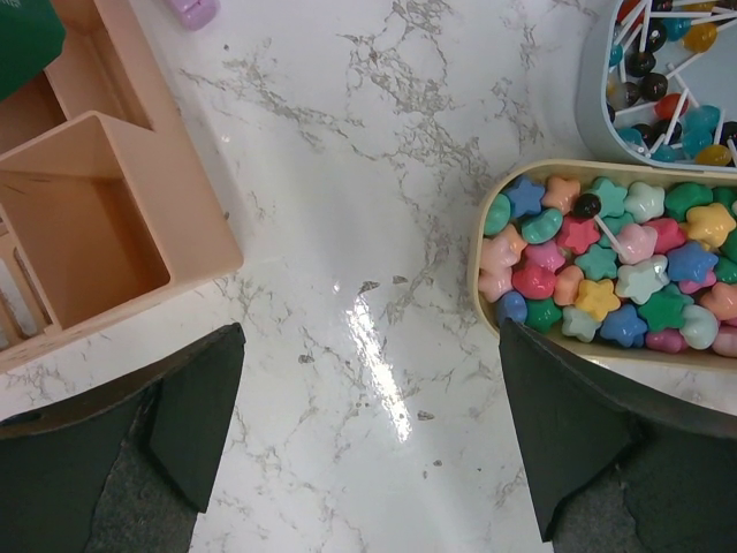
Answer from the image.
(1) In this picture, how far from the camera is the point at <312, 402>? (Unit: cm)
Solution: Around 29.8cm
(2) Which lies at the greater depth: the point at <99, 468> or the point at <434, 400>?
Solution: The point at <434, 400>
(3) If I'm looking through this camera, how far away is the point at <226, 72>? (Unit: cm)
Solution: Around 27.5cm
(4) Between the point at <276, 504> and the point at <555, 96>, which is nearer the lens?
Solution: The point at <555, 96>
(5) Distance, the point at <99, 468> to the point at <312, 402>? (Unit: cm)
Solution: Around 23.1cm
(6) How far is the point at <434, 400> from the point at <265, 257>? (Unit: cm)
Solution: Around 14.2cm
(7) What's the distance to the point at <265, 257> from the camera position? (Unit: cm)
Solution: Around 28.8cm
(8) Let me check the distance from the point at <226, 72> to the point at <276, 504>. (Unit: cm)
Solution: Around 28.5cm
